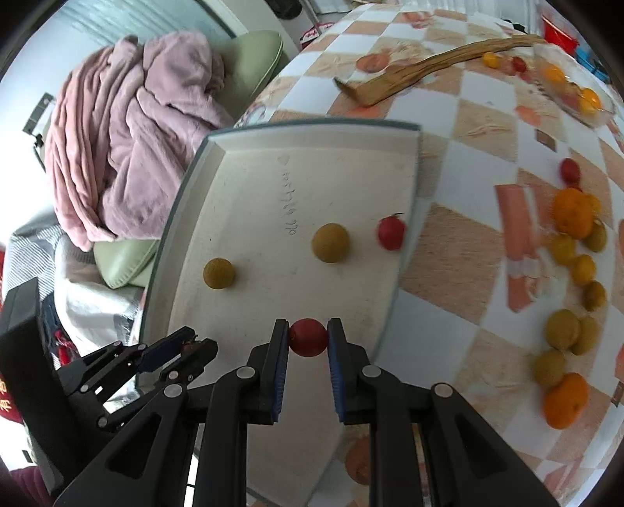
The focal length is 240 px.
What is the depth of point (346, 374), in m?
0.076
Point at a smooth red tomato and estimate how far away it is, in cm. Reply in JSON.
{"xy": [308, 337], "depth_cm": 11.0}
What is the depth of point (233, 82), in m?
0.520
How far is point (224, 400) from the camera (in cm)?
6.1
